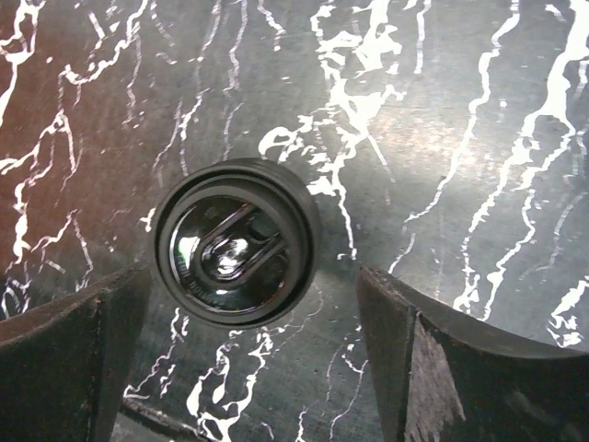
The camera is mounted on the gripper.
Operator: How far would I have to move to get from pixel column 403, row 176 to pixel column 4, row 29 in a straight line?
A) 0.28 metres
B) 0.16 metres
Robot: A)
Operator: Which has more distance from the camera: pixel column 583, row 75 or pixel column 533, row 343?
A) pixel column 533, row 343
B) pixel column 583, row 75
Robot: B)
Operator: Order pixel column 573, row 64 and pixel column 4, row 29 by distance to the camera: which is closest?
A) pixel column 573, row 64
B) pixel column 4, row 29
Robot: A)
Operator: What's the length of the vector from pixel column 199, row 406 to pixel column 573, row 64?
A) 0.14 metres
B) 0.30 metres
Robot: B)
